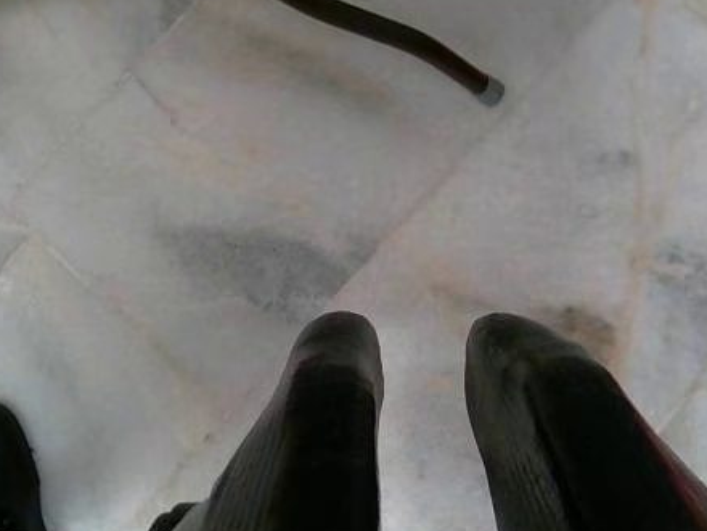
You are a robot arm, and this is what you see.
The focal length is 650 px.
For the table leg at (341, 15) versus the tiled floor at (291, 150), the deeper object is the tiled floor.
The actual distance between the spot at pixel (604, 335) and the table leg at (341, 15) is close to 40.1 cm.
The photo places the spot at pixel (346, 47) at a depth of 69.3 cm.
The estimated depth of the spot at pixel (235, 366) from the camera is 63.8 cm.
